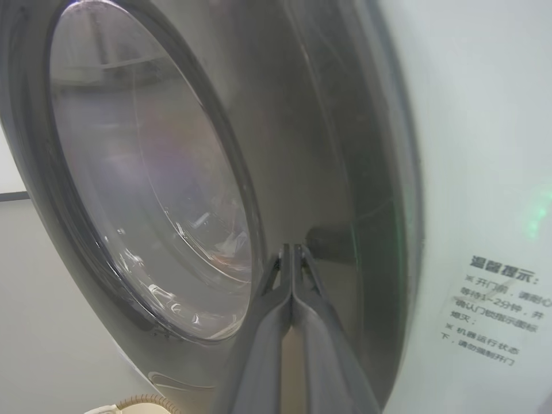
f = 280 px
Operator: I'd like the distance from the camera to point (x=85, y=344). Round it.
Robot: Point (x=85, y=344) sits about 64 centimetres away.
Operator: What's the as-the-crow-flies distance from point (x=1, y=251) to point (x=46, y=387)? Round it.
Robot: roughly 74 centimetres
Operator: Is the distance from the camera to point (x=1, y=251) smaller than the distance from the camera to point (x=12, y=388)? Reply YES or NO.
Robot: NO.
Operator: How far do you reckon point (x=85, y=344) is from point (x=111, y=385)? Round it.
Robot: Roughly 15 centimetres in a straight line.
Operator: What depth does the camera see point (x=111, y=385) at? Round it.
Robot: About 56 centimetres from the camera.
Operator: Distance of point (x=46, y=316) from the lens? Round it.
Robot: The camera is 72 centimetres from point (x=46, y=316).
